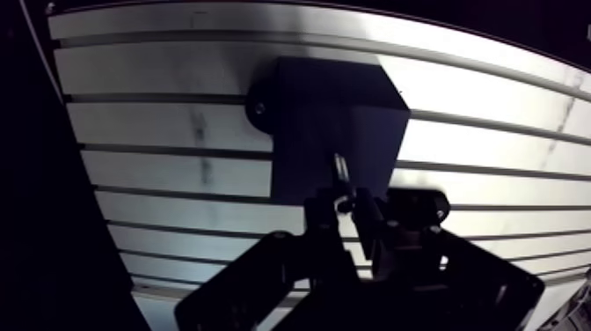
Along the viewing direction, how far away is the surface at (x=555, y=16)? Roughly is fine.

20 cm

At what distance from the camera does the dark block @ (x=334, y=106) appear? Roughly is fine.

17 cm

